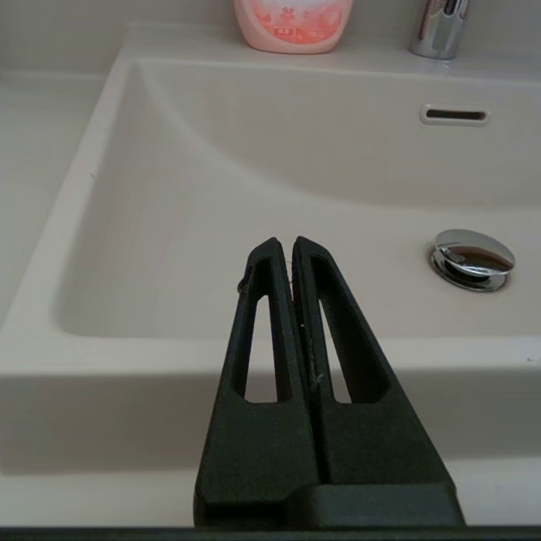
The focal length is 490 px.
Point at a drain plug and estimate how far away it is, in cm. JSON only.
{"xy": [472, 258], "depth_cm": 39.7}
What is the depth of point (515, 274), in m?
0.41
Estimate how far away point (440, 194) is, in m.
0.46
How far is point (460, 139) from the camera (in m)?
0.45
